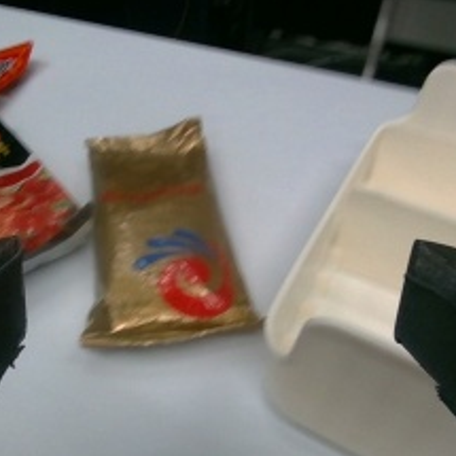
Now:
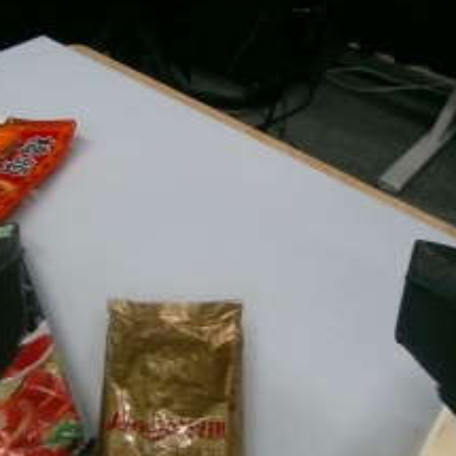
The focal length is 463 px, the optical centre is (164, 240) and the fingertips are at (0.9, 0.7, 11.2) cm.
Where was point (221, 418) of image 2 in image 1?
[197, 183]
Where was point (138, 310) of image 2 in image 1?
[113, 146]
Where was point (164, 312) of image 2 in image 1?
[135, 143]
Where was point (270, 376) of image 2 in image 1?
[235, 178]
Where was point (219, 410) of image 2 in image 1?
[194, 179]
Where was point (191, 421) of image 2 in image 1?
[172, 188]
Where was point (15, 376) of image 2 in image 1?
[14, 185]
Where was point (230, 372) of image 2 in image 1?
[198, 160]
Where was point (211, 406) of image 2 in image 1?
[186, 179]
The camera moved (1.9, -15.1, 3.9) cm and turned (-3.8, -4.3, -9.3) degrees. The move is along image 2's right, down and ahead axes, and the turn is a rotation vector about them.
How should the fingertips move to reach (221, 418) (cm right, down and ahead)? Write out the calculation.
Same point in image 1: (197, 183)
Lens distortion: small
With the camera's turn undone = (197, 183) rotated by (3.8, 4.3, 9.3) degrees = (244, 160)
Disparity in y = 160 - 418 = -258 px
Pixels from centre = 160 - 240 = -80 px
Depth = (focal length * move down - pixels from centre * move ahead) / disparity = (463 * (-15.1) - (-80) * 3.9) / (-258) = (-6991.3 - (-312)) / (-258) = -6679.3 / (-258) = 25.9 cm
Right of the camera = (x - centre x) * depth / focal length = (221 - 164) * 25.9 / 463 = 3.2 cm
Down from the camera = (y - centre y) * depth / focal length = (418 - 240) * 25.9 / 463 = 10.0 cm
Offset = (right, down, depth) - fingertips = (3.2, 10.0, 25.9) - (0.9, 0.7, 11.2) = (2.3, 9.3, 14.7) cm
Between the fingers? no
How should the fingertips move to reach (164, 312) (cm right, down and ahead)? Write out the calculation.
Same point in image 1: (135, 143)
Lens distortion: small
With the camera's turn undone = (135, 143) rotated by (3.8, 4.3, 9.3) degrees = (188, 110)
Disparity in y = 110 - 312 = -202 px
Pixels from centre = 110 - 240 = -130 px
Depth = (focal length * move down - pixels from centre * move ahead) / disparity = (463 * (-15.1) - (-130) * 3.9) / (-202) = (-6991.3 - (-507)) / (-202) = -6484.3 / (-202) = 32.1 cm
Right of the camera = (x - centre x) * depth / focal length = (164 - 164) * 32.1 / 463 = 0.0 cm
Down from the camera = (y - centre y) * depth / focal length = (312 - 240) * 32.1 / 463 = 5.0 cm
Offset = (right, down, depth) - fingertips = (0.0, 5.0, 32.1) - (0.9, 0.7, 11.2) = (-0.9, 4.3, 20.9) cm
Between the fingers? no
